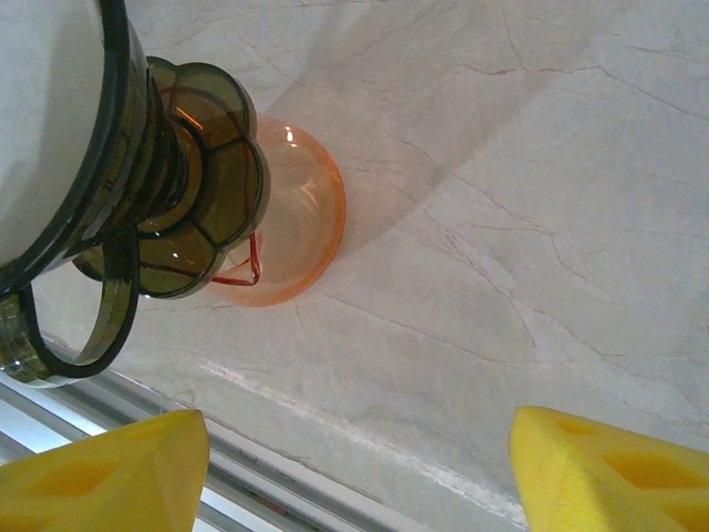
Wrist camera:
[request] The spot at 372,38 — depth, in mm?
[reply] I'd say 248mm.
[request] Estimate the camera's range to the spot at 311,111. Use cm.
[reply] 25.4cm.
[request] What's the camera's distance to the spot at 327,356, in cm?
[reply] 24.0cm or so.
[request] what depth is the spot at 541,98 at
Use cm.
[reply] Depth: 22.1cm.
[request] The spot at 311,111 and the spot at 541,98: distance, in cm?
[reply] Straight line: 12.5cm.
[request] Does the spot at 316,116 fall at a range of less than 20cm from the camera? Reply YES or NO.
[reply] NO
